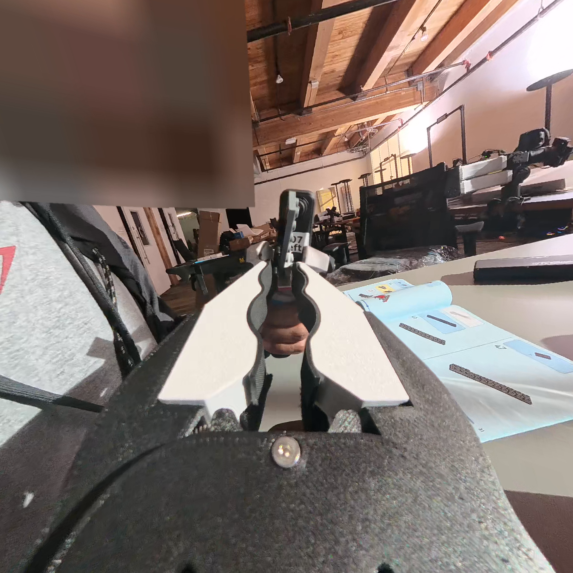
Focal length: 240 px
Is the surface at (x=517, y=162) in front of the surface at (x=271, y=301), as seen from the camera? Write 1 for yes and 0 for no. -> 0
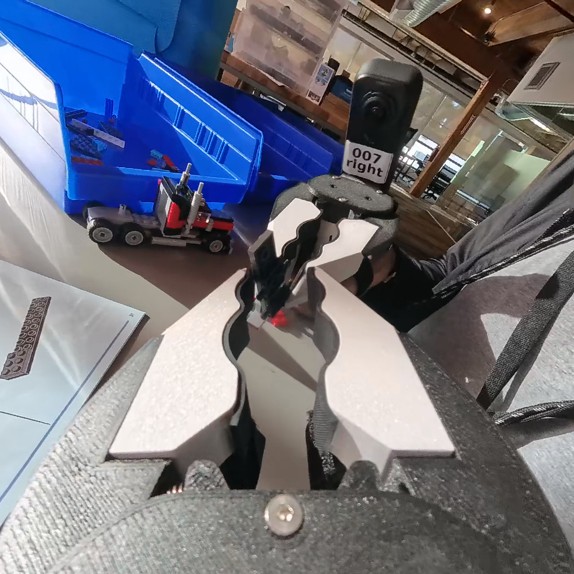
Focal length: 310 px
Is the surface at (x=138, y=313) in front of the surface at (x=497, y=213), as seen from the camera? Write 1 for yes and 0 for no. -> 1
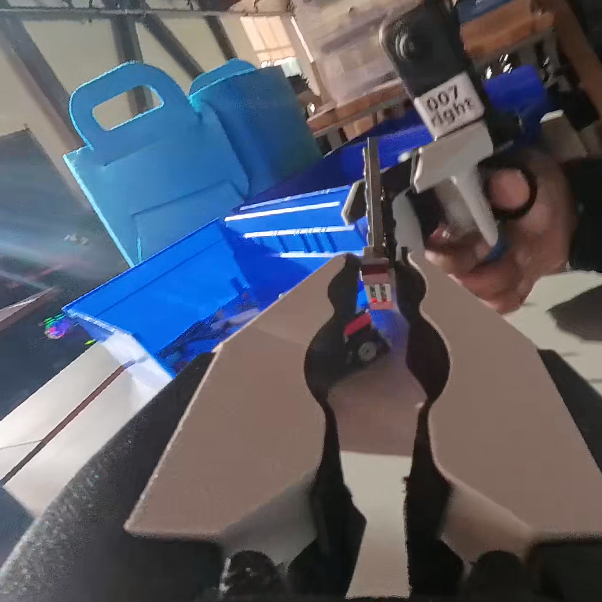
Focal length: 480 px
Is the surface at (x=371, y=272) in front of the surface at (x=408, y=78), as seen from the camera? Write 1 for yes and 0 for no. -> 1
